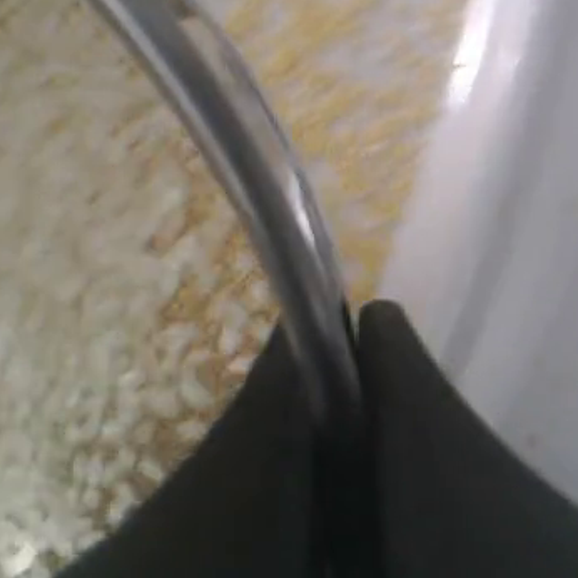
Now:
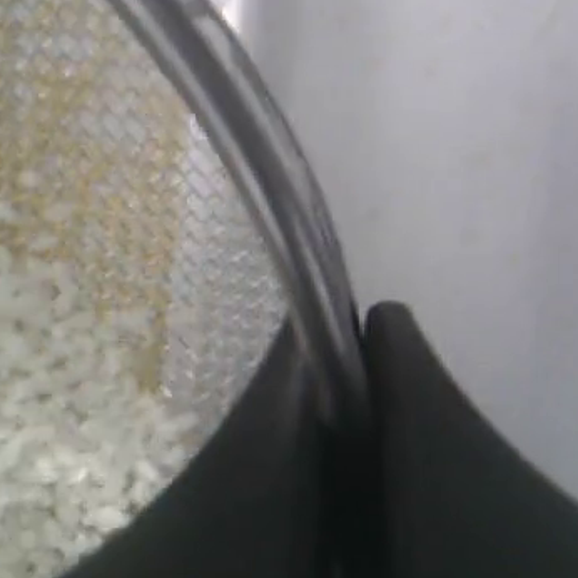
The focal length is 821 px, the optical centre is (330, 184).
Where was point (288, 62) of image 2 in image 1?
[550, 20]
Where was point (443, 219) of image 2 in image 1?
out of view
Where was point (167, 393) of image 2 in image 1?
hidden
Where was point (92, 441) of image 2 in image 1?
hidden
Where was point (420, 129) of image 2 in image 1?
out of view
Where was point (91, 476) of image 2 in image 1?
hidden
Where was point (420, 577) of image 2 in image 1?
on the gripper
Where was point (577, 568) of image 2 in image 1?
on the gripper
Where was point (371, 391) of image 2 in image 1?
on the gripper
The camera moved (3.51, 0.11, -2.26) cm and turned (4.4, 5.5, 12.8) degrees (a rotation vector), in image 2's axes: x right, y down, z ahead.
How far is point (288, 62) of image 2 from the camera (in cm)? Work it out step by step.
Same point in image 1: (550, 20)
Lens distortion: small
With the camera's turn undone = (550, 20) rotated by (-4.4, -5.5, -12.8) degrees = (432, 52)
Parallax in x = 432 - 288 = 144 px
Pixels from centre = 432 - 330 = 102 px
Depth = (focal length * move right - pixels from centre * move ahead) / parallax = (821 * 3.51 - 102 * (-2.26)) / 144 = (2881.71 - (-230.52)) / 144 = 3112.23 / 144 = 21.6 cm
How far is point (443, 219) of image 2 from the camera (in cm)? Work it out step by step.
Same point in image 1: out of view, so can't triangulate
Depth: about 22.2 cm
